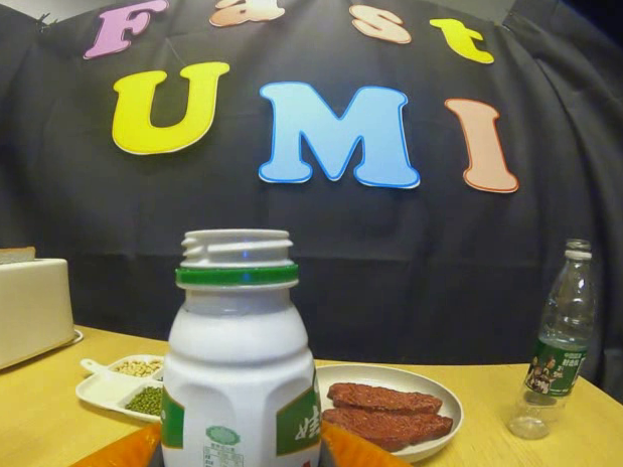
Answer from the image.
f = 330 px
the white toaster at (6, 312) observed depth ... 279mm
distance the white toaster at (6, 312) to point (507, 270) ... 948mm
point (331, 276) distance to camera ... 675mm
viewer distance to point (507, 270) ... 680mm
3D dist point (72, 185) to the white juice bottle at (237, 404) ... 855mm
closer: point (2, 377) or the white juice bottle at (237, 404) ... The white juice bottle at (237, 404)
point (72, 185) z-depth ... 675mm
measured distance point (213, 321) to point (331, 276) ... 597mm
